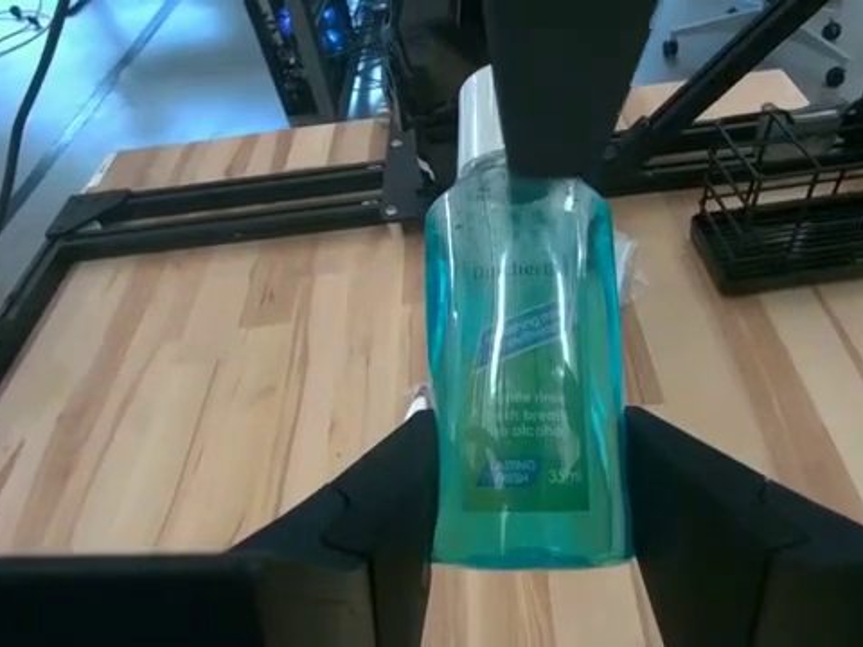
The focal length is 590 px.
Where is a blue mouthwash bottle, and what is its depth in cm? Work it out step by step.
Pixel: (522, 308)
Opposite edges: (426, 321), (618, 315)
Size in the image = sqrt((618 - 426)^2 + (321 - 315)^2) = 192 px
Actual size ≈ 3.5 cm
Depth = focal length * actual size / size in the image = 590 * 3.5 / 192 = 10.8 cm
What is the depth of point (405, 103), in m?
0.438
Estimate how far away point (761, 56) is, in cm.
42.5
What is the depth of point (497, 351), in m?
0.097
